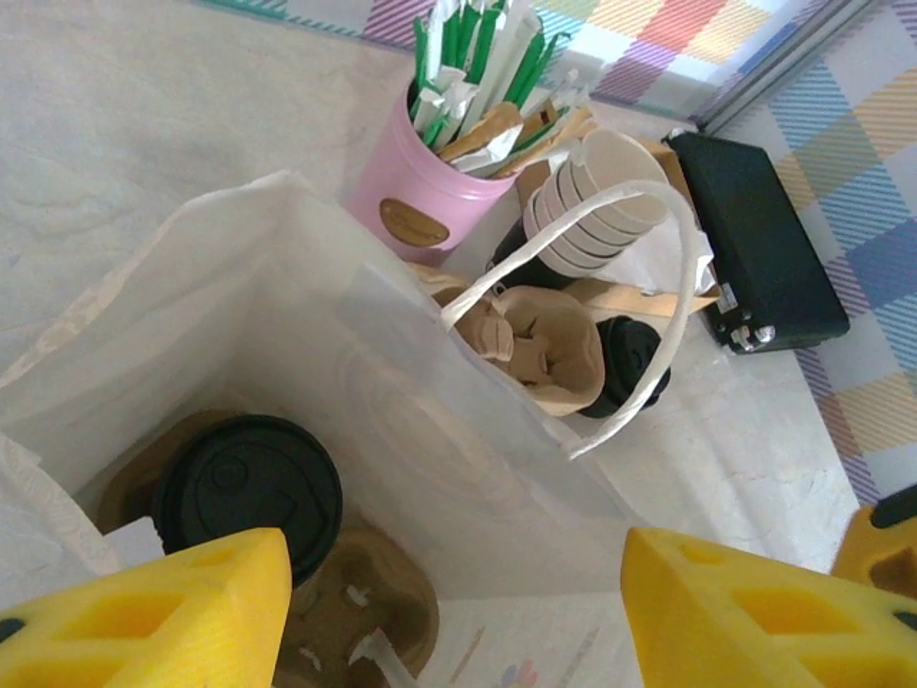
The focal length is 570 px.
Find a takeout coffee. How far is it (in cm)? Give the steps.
Position in the image: (247, 495)
Edges: (164, 470), (341, 516)
Size in pixels = sqrt((341 - 164)**2 + (516 - 470)**2) = 183 px
Physical size ~ 8.4 cm
Depth = focal length * physical size / size in pixels = 570 * 8.4 / 183 = 26.2 cm
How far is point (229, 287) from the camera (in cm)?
21.5
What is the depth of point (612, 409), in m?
0.52
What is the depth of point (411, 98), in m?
0.40
